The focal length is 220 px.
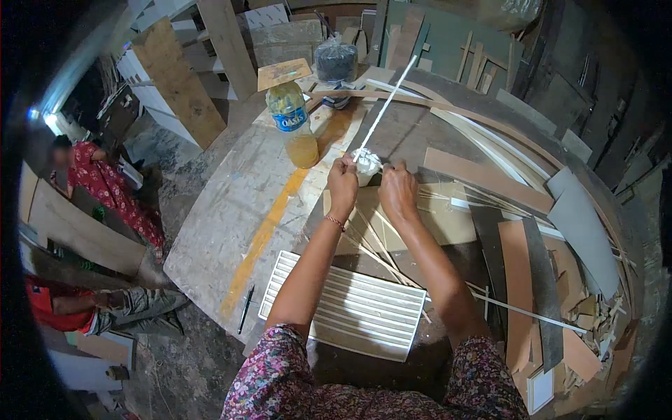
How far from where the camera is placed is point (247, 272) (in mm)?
521

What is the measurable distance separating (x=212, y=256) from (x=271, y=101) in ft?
1.515

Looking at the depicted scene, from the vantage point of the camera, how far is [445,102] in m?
0.649

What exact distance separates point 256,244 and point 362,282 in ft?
1.009

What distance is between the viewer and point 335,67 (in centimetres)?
75.6

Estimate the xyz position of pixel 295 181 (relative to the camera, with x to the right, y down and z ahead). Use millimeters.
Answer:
(-154, -105, 617)

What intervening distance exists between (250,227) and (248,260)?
0.097 meters

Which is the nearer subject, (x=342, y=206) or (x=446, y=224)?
(x=342, y=206)

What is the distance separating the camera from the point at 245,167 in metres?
0.652

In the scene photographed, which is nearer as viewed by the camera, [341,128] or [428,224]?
[428,224]

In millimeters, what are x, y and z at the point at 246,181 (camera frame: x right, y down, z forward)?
(-324, -115, 631)

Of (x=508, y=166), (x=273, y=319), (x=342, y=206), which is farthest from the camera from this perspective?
(x=508, y=166)

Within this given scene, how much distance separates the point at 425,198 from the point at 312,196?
30.7 cm

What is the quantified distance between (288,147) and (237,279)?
389 mm

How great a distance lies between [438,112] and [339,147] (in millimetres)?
368

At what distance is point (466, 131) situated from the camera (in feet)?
1.967

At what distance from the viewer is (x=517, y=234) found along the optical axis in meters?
0.398

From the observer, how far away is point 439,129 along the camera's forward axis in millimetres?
609

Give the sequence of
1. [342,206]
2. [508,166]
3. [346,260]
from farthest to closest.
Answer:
[508,166] > [346,260] > [342,206]

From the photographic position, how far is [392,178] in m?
0.339

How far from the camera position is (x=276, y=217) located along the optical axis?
578 mm

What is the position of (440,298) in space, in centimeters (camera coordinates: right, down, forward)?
(14.6, 12.9, 30.3)

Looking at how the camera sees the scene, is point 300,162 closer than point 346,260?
No
